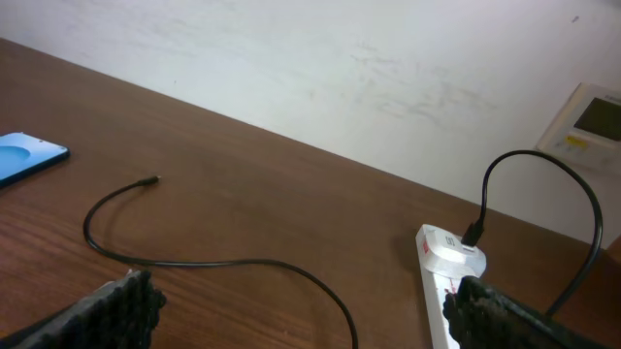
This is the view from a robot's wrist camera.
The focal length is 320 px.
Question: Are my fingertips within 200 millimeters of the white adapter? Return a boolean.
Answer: false

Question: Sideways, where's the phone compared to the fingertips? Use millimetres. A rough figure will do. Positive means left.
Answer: +329

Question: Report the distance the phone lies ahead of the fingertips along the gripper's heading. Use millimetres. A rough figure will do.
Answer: 268

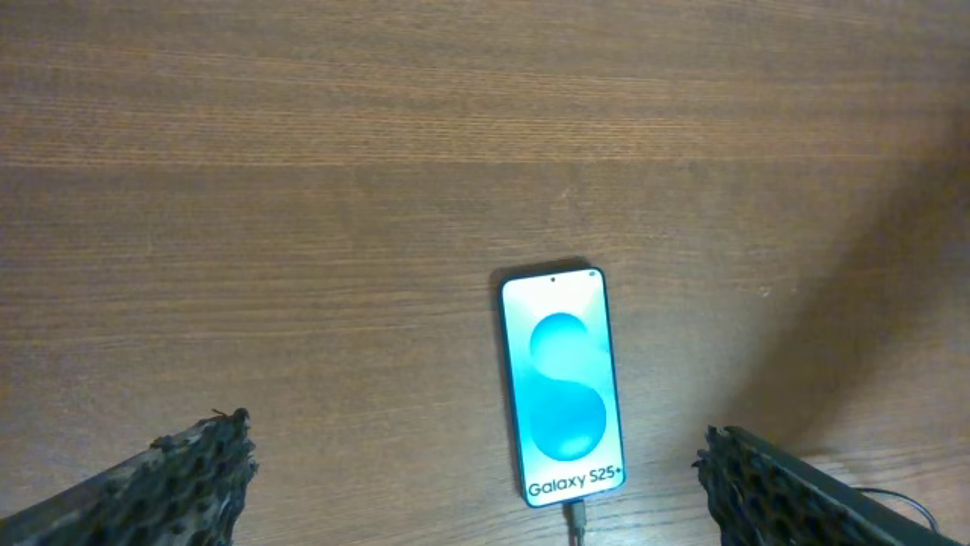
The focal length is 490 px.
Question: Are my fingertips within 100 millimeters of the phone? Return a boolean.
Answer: false

